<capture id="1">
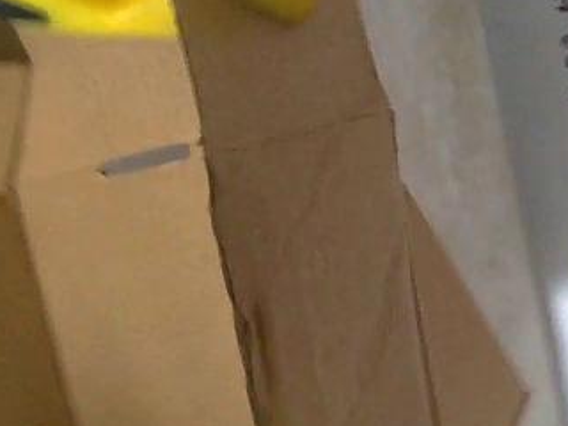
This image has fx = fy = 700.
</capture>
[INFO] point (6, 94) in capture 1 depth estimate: 19.9 cm
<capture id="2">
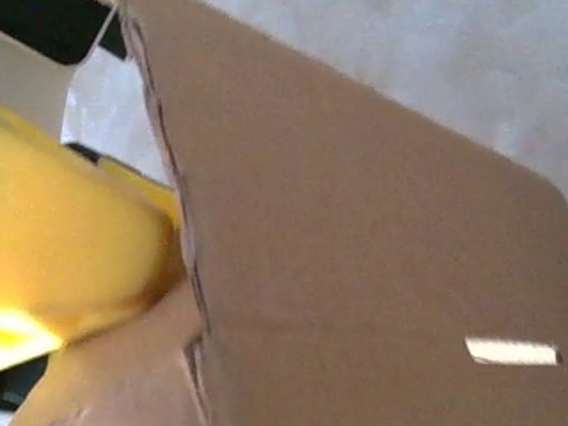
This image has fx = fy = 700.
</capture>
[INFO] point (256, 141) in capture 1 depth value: 9.1 cm
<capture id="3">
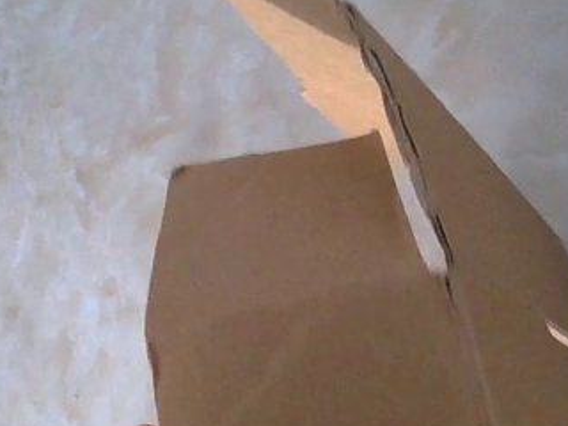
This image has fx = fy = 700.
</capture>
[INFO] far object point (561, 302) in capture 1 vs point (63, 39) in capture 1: Point (561, 302) in capture 1
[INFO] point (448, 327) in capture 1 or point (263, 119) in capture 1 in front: Point (263, 119) in capture 1
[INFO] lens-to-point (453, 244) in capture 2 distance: 12.8 cm
